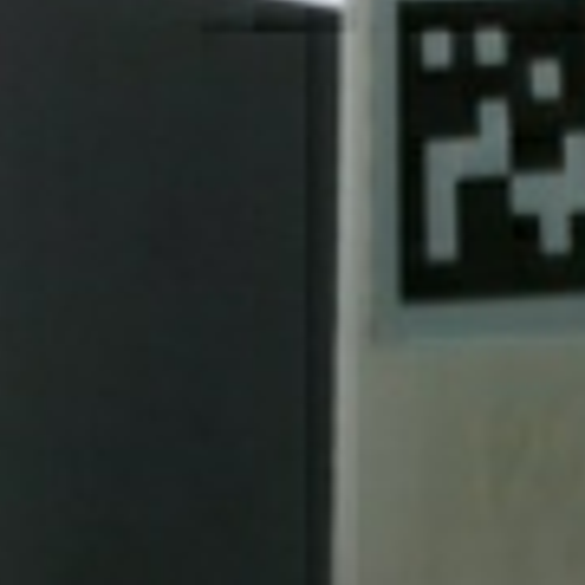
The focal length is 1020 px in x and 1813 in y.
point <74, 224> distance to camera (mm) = 326
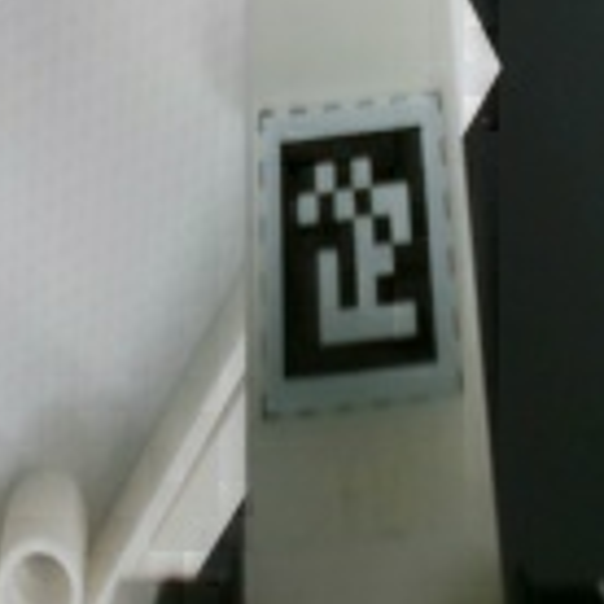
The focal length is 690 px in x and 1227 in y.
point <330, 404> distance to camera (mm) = 82
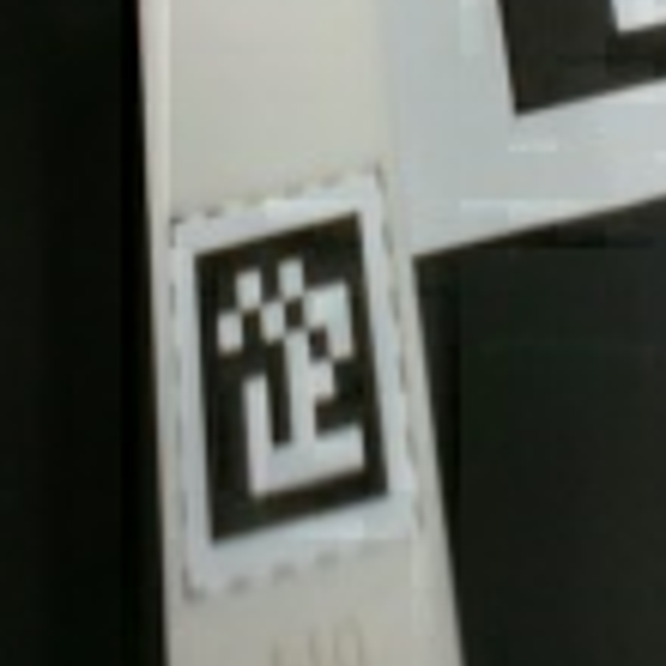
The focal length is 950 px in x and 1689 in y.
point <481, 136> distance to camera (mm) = 147
